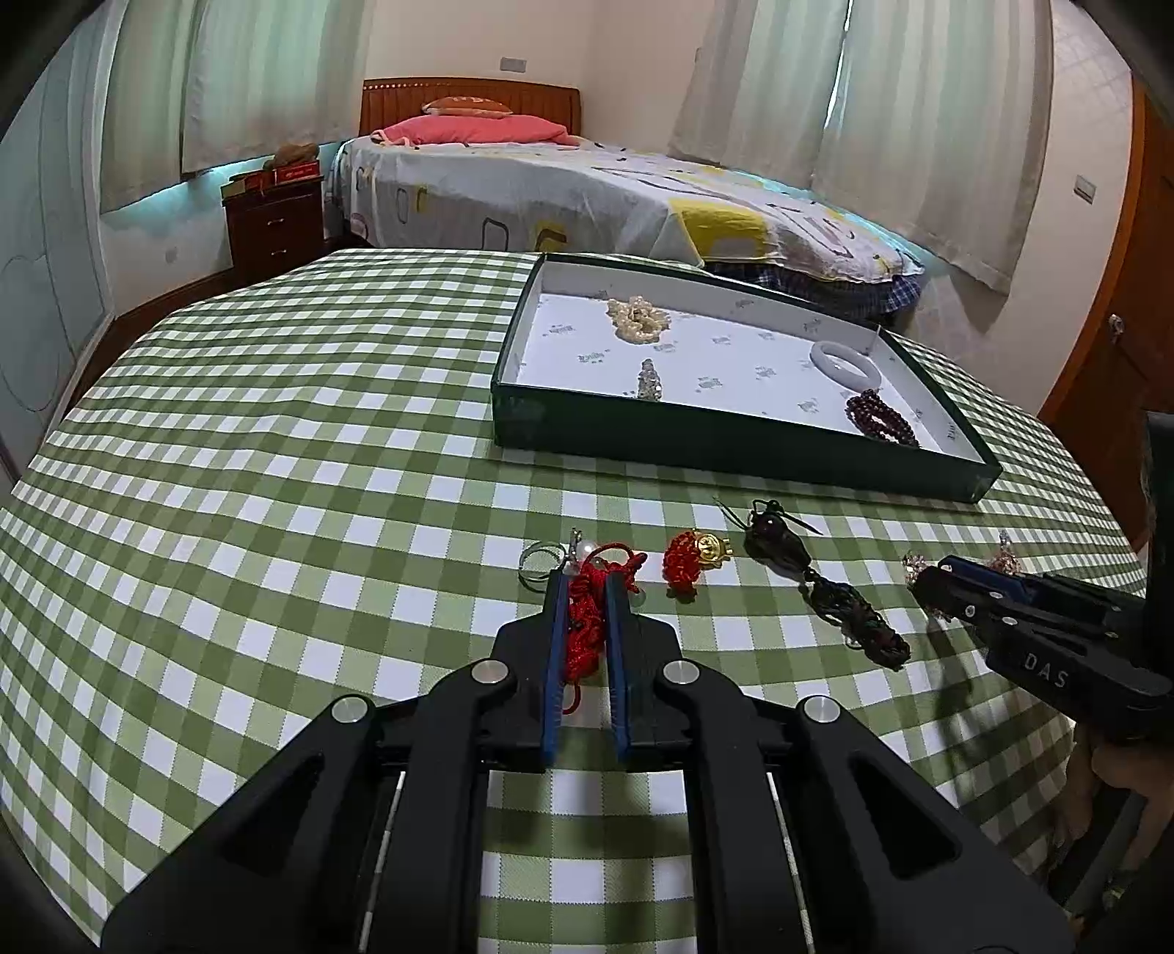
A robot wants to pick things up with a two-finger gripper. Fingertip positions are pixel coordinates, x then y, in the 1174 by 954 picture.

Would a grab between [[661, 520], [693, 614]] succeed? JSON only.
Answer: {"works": true}

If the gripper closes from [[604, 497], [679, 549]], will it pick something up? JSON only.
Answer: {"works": false, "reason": "finger_hits_object"}

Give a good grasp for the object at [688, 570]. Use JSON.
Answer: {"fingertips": [[668, 641], [704, 502]]}

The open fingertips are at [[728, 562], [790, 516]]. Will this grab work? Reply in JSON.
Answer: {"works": true}

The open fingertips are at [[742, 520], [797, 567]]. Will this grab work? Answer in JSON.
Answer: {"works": false, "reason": "finger_hits_object"}

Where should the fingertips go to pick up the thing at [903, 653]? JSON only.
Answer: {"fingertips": [[773, 581], [807, 545]]}

